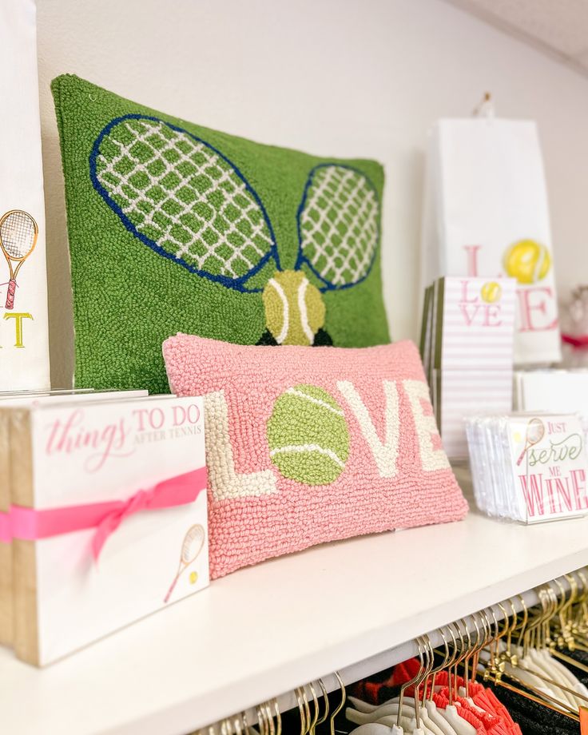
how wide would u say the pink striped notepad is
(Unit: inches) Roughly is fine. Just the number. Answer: 4
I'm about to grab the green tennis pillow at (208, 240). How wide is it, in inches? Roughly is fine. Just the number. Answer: 14
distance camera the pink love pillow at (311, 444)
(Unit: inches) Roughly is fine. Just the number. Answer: 34
